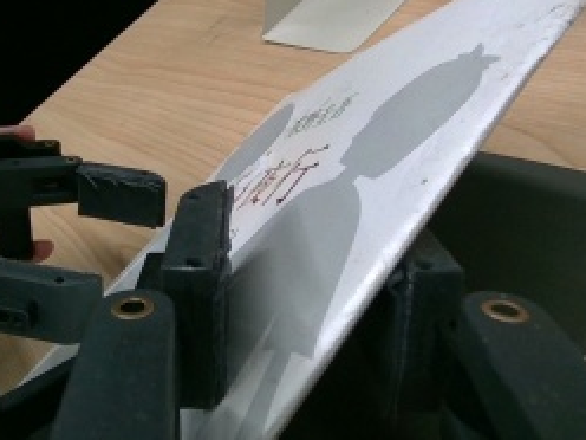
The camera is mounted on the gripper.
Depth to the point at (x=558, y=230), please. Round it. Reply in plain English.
Close to 0.14 m.
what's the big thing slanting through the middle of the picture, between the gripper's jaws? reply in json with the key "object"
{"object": "book"}
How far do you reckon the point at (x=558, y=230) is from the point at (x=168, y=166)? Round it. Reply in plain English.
0.22 m or so.
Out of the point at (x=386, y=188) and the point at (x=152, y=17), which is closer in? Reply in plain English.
It looks like the point at (x=386, y=188) is nearer.
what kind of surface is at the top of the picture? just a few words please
light wood-grain tabletop
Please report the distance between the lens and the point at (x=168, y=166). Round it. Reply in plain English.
Maybe 0.30 m.
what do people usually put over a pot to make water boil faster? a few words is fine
a lid
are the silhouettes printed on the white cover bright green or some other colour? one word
grey
